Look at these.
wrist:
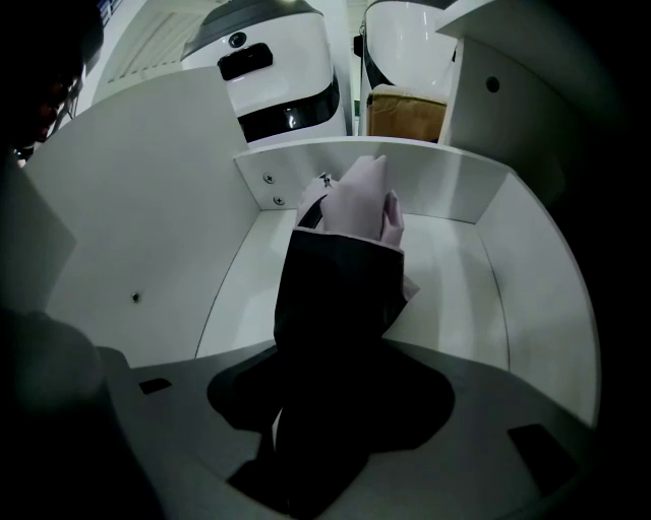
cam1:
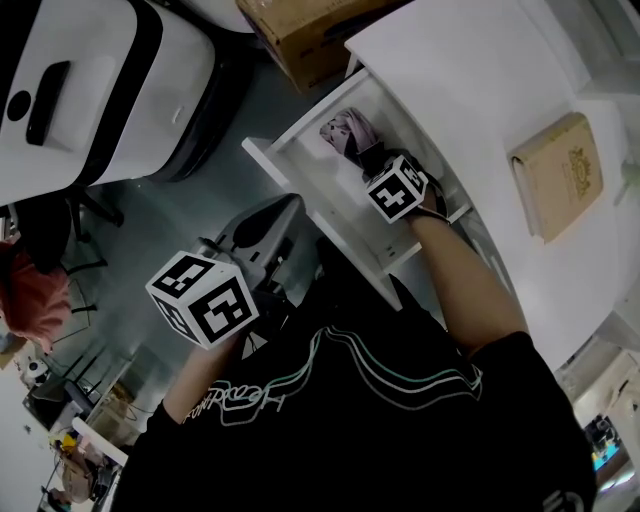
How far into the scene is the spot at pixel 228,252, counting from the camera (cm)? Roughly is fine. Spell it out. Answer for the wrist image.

Sixteen centimetres

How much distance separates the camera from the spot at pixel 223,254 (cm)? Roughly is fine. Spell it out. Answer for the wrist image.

Fifteen centimetres

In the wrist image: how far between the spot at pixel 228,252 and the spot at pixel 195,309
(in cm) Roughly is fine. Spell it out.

Seven centimetres

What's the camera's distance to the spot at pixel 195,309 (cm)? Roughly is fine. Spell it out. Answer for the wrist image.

Twelve centimetres

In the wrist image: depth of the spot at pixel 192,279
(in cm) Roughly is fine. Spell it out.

Twelve centimetres

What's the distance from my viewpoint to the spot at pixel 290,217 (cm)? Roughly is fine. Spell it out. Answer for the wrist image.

Nineteen centimetres

